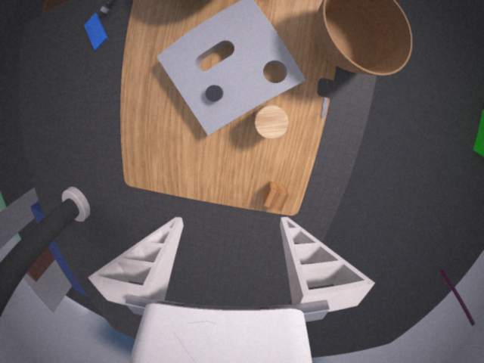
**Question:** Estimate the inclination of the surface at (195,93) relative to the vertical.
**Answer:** about 90°

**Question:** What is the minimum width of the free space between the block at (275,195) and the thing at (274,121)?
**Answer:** about 8 cm

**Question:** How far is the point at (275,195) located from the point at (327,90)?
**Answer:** about 17 cm

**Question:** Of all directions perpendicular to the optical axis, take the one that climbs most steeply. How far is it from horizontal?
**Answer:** about 26°

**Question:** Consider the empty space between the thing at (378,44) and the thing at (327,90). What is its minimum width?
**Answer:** about 2 cm

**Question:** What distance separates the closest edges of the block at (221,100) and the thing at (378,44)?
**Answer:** about 4 cm

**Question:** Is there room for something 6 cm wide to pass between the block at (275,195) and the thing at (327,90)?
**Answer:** yes

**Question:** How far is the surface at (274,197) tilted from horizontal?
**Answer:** about 0°

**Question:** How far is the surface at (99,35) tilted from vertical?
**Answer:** about 90°

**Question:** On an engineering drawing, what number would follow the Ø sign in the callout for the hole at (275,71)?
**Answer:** about 3 cm

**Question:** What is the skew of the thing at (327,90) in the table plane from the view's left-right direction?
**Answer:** about 86°

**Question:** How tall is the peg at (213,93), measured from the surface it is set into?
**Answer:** about 1 cm

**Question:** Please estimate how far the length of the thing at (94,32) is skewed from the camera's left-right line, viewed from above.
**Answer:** about 62°

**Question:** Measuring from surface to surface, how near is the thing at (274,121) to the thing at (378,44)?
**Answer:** about 9 cm

